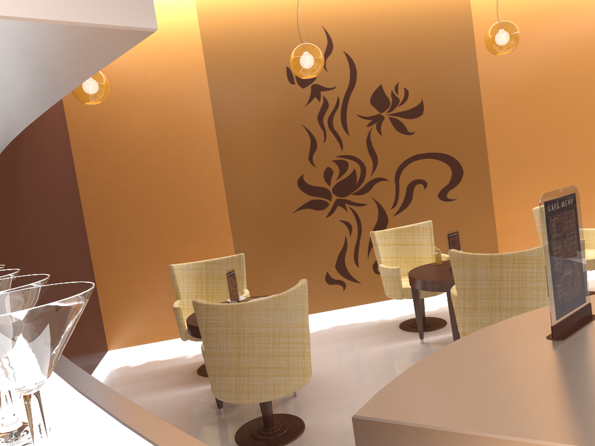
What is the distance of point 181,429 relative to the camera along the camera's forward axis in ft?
12.1

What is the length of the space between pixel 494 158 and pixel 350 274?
7.23ft

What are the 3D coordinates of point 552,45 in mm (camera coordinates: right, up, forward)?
(3020, 2099, 6093)

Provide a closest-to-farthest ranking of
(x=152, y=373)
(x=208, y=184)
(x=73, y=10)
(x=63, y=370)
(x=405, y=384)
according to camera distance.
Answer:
(x=73, y=10) < (x=63, y=370) < (x=405, y=384) < (x=152, y=373) < (x=208, y=184)

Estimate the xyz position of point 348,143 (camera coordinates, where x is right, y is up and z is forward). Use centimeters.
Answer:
(58, 90, 583)

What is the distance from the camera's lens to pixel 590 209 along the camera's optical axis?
6.30 meters

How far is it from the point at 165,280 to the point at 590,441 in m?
5.11

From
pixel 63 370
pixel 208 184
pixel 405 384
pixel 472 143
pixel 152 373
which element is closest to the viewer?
pixel 63 370

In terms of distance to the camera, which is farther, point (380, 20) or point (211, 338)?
point (380, 20)

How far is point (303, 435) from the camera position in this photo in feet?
11.0

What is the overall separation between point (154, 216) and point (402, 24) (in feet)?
11.5

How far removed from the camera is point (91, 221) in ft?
18.1

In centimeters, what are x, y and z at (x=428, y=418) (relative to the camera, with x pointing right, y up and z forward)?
(28, -42, 112)

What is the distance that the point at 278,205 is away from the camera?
5.77 metres

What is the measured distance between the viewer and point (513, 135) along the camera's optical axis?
240 inches

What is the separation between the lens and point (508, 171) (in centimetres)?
612

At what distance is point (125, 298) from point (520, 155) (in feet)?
15.8

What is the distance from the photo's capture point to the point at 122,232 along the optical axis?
5.55m

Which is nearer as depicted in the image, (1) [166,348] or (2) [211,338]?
(2) [211,338]

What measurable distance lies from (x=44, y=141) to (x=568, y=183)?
578cm

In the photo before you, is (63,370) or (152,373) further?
(152,373)

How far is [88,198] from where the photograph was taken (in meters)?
5.48

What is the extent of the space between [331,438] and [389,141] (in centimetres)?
359
